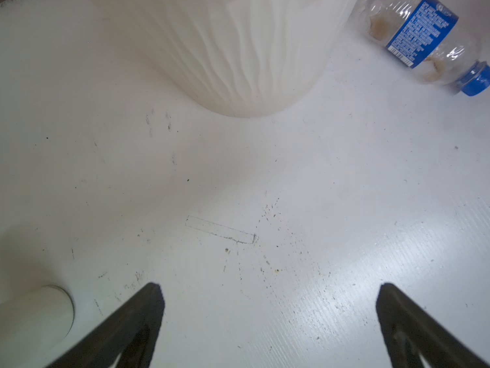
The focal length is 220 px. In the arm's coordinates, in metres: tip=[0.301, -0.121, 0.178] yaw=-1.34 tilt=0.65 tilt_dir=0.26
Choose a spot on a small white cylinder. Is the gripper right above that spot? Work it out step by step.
Small white cylinder: pixel (25, 315)
Spot straight below the gripper: (272, 244)
Offset right in the picture ≈ -0.241 m
Offset up in the picture ≈ -0.058 m
Picture right, in the arm's axes = (cos(yaw), sin(yaw)) = (cos(-1.34), sin(-1.34)) = (0.229, -0.973)
Picture up, in the arm's axes = (-sin(yaw), cos(yaw)) = (0.973, 0.229)
Move = offset right · picture right + offset up · picture up = -0.241 · (0.229, -0.973) + (-0.058) · (0.973, 0.229) = (-0.112, 0.221) m
Target = tip + move = (0.301, -0.121) + (-0.112, 0.221) = (0.189, 0.100) m
Distance to move = √((-0.112)² + 0.221²) = 0.248 m
Lined up (within 0.02 m)? 0.248 ≥ 0.02, so no
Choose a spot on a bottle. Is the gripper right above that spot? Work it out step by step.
Bottle: pixel (423, 36)
Spot straight below the gripper: (272, 244)
Offset right in the picture ≈ 0.156 m
Offset up in the picture ≈ 0.201 m
Picture right, in the arm's axes = (cos(yaw), sin(yaw)) = (cos(-1.34), sin(-1.34)) = (0.229, -0.973)
Picture up, in the arm's axes = (-sin(yaw), cos(yaw)) = (0.973, 0.229)
Move = offset right · picture right + offset up · picture up = 0.156 · (0.229, -0.973) + 0.201 · (0.973, 0.229) = (0.231, -0.106) m
Target = tip + move = (0.301, -0.121) + (0.231, -0.106) = (0.532, -0.227) m
Distance to move = √(0.231² + (-0.106)²) = 0.254 m
Lined up (within 0.02 m)? 0.254 ≥ 0.02, so no
